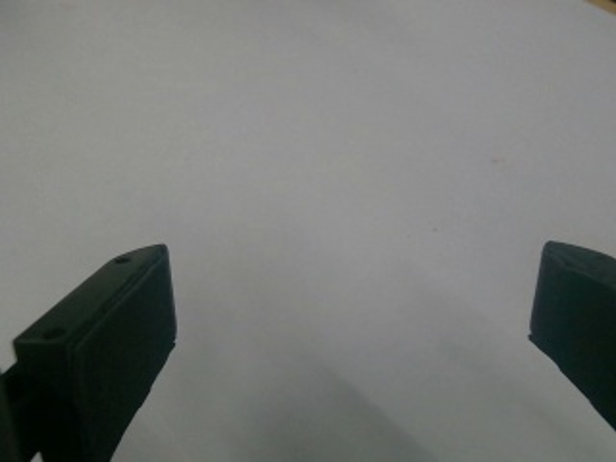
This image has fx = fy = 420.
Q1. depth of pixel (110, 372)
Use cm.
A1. 6.7 centimeters

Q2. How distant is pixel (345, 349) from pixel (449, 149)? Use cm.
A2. 11.9 centimeters

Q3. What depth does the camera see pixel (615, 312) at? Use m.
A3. 0.069 meters

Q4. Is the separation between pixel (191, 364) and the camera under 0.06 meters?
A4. no

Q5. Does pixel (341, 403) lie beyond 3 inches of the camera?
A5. yes

